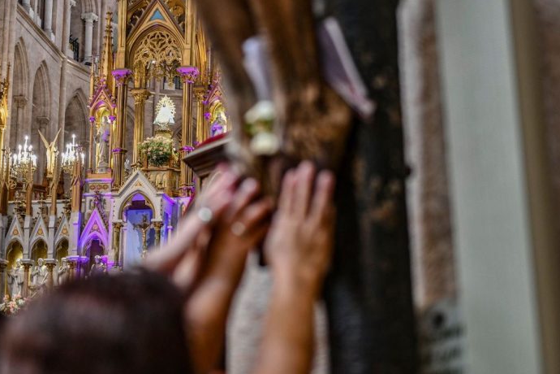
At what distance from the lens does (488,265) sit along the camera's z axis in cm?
61

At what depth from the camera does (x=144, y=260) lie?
653mm

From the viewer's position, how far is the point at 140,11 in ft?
26.3

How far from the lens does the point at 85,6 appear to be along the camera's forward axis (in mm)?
14216

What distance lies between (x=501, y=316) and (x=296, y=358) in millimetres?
186

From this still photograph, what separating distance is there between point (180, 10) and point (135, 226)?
2786 millimetres

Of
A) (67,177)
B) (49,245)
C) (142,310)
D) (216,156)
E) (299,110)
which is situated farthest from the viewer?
(67,177)

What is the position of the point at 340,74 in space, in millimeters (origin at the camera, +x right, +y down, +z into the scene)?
(51, -94, 580)

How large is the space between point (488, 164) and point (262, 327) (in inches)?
10.9

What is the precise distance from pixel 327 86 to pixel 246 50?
0.26 feet

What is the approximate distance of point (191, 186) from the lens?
23.4 ft

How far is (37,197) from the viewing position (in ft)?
27.5

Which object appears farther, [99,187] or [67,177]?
[67,177]

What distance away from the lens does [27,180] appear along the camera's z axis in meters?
8.85

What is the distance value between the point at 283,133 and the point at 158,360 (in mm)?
216

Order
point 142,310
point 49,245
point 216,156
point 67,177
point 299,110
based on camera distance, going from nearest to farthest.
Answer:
point 142,310 < point 299,110 < point 216,156 < point 49,245 < point 67,177

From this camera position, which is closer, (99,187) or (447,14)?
(447,14)

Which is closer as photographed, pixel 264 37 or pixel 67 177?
pixel 264 37

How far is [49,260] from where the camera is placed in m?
7.27

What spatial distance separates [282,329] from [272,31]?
0.24 metres

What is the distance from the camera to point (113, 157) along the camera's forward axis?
7.66 metres

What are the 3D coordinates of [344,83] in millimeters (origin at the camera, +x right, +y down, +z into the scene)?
(54, -86, 579)

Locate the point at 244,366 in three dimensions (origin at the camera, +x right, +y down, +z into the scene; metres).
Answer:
(-0.04, 0.19, 0.74)
